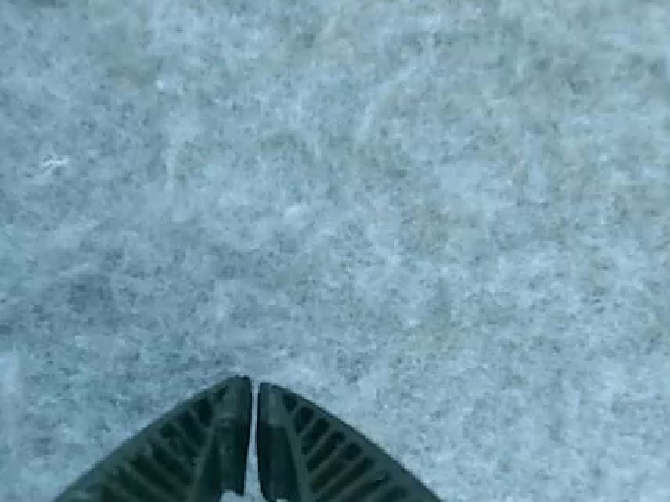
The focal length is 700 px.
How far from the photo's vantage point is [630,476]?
5.43 inches

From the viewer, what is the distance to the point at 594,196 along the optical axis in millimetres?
145

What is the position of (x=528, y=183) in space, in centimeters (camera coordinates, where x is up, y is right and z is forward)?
(1.3, 3.9, 14.4)

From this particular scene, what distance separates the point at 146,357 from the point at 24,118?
0.175 feet

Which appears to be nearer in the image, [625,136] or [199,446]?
[199,446]

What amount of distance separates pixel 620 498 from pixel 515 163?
0.07m

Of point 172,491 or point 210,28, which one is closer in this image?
point 172,491

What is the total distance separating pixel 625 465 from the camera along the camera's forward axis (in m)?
0.14

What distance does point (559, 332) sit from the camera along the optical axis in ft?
0.46

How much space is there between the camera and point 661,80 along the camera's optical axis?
14.8 cm

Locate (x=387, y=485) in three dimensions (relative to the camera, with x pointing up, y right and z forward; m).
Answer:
(-0.033, 0.007, 0.098)

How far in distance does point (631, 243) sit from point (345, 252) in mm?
57

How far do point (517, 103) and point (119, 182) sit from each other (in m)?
0.08

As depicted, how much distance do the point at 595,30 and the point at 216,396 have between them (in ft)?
0.35

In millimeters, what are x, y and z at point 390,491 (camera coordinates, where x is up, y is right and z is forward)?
(-33, 8, 96)

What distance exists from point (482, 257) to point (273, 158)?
0.05m

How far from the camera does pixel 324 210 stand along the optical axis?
140mm

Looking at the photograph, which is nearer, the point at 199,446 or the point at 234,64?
the point at 199,446

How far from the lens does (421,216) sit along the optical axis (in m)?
0.14

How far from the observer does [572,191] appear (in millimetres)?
144

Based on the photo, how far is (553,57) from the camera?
0.484 feet
